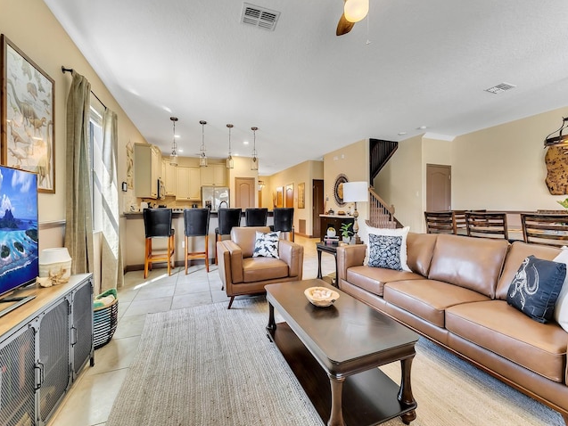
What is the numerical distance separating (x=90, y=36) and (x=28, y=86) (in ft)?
3.35

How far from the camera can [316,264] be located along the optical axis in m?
4.72

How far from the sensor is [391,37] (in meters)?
2.28

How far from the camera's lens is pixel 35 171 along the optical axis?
1.70 meters

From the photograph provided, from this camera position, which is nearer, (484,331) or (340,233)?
(484,331)

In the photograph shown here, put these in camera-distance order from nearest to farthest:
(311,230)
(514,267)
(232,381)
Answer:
(232,381) → (514,267) → (311,230)

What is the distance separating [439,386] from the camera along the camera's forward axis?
1.50 meters

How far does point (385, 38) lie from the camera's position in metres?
2.29

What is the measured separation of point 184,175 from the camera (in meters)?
7.50

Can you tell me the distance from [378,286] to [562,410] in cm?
121

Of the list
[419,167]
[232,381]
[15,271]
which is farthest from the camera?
[419,167]

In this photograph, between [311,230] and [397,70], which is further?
[311,230]

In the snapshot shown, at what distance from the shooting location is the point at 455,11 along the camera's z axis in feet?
6.50

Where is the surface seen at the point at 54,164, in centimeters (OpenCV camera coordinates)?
(-194, -41, 197)

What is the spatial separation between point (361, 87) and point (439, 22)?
121 cm

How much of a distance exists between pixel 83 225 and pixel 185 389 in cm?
180

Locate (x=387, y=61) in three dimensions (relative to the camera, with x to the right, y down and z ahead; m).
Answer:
(1.19, -1.74, 2.68)

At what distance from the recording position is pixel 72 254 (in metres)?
2.11

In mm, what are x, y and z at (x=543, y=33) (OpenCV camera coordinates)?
(2507, -1735, 2253)

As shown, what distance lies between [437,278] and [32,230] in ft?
10.4

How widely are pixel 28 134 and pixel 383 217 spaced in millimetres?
6140

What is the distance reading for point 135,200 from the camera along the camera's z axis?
4.81m

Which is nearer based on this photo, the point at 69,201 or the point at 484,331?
the point at 484,331
